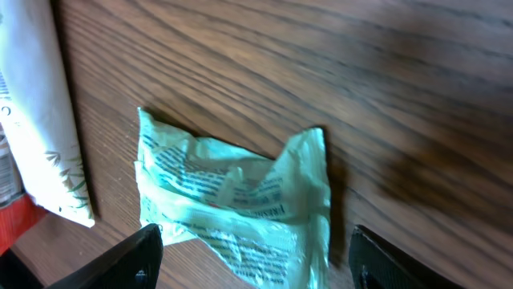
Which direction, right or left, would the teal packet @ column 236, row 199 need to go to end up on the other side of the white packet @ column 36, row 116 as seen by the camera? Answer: left
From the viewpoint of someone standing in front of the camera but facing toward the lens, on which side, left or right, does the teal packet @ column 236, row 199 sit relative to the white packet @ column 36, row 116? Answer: left
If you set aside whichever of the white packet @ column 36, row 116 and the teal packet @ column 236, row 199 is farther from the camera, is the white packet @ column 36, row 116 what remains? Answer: no
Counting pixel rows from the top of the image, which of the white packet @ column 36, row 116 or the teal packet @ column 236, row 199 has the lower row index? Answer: the white packet
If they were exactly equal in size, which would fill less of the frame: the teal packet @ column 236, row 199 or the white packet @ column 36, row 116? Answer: the white packet
